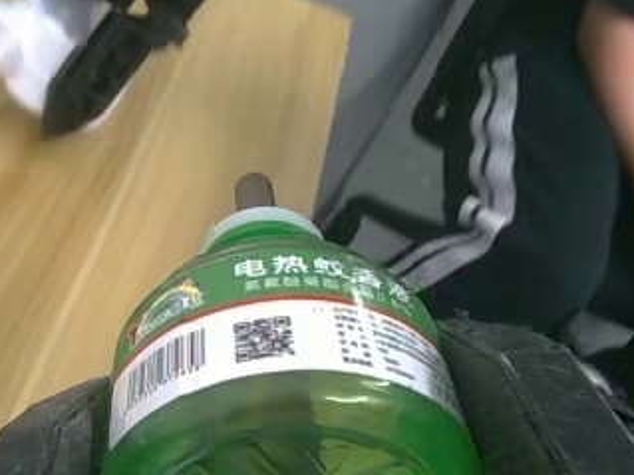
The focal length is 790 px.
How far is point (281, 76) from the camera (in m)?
0.447
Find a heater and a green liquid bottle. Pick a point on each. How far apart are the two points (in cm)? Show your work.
Heater: at (18, 38), depth ≈ 31.9 cm
Green liquid bottle: at (275, 434), depth ≈ 7.9 cm
Gap in the image plane ≈ 15.8 cm
Depth gap = 31.9 - 7.9 = 24.0 cm
Distance = √(gap in the image plane² + depth gap²) = √(15.8² + 24.0²) = 28.7 cm
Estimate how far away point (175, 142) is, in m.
0.381
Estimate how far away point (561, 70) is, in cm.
87.1
